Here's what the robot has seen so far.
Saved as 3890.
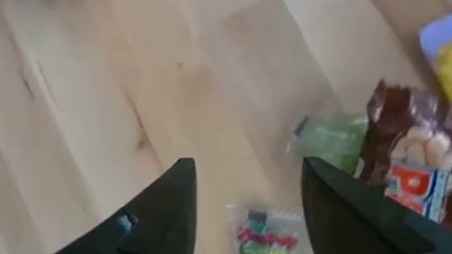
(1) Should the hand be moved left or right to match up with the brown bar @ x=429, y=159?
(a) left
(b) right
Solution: (b)
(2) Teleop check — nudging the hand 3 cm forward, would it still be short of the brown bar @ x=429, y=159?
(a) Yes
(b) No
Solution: (b)
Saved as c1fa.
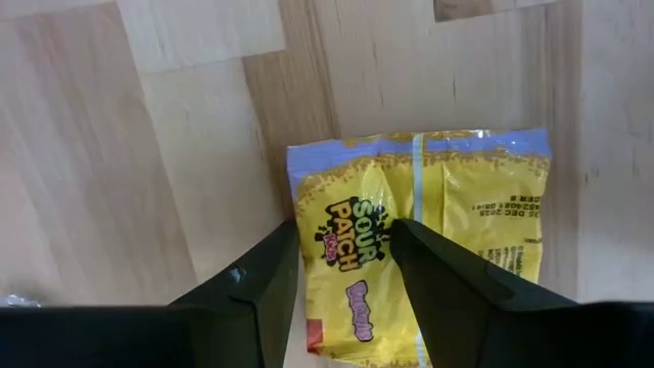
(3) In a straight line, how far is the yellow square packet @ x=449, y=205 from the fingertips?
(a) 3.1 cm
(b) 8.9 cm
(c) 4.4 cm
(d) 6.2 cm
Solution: (a)
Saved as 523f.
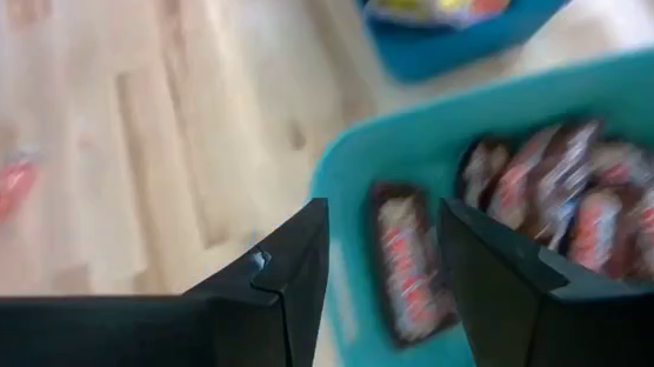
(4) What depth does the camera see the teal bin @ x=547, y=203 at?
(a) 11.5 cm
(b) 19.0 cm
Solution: (b)
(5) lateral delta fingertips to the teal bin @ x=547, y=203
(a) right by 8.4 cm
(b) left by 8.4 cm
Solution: (a)
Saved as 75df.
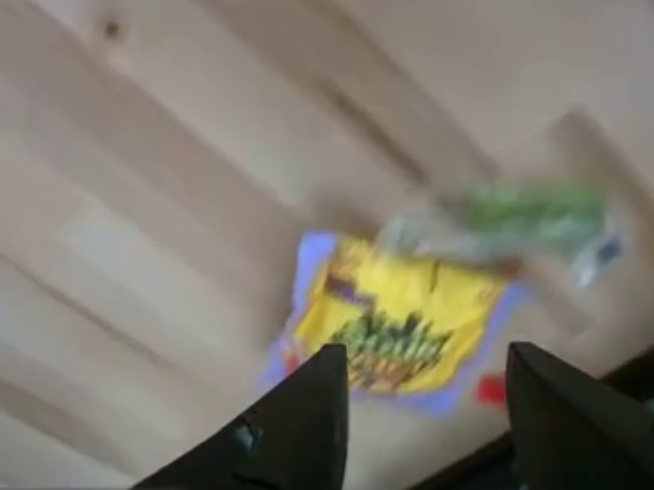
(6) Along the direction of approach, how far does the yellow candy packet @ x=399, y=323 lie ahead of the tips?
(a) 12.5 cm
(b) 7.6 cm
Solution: (b)
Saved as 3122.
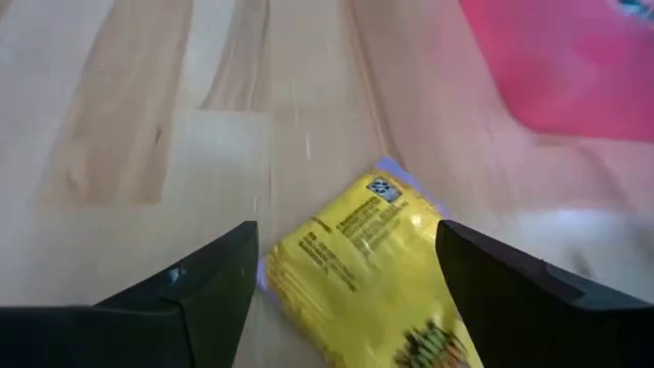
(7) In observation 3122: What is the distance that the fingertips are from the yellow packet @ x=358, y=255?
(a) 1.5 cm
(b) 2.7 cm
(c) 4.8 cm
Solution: (a)
